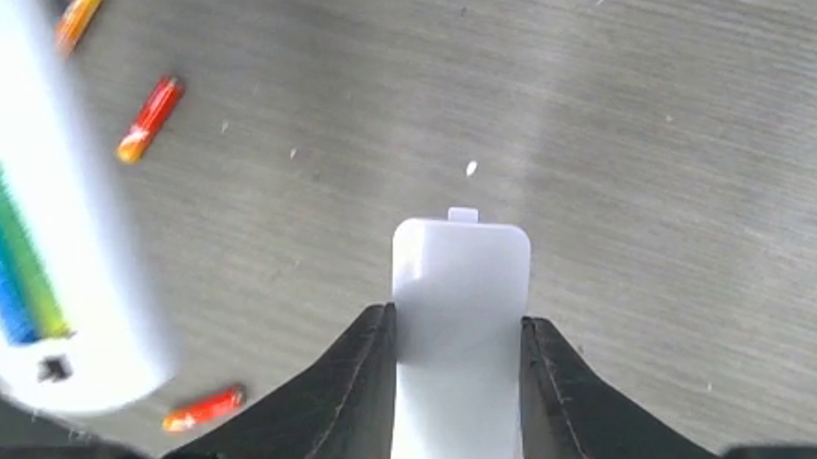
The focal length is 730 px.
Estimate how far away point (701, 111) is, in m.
0.282
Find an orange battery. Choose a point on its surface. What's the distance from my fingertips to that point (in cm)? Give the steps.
Where the fingertips would meet: at (458, 325), depth ≈ 14.9 cm
Orange battery: at (165, 95), depth ≈ 31.7 cm
Forward = object depth - fingertip depth = 31.7 - 14.9 = 16.8 cm
Right of the fingertips ≈ -13.1 cm
Down from the fingertips ≈ -8.1 cm
Straight-line distance = √(forward² + right² + down²) = √(16.8² + (-13.1)² + (-8.1)²) = 22.8 cm
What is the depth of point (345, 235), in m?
0.320
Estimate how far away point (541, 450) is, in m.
0.093
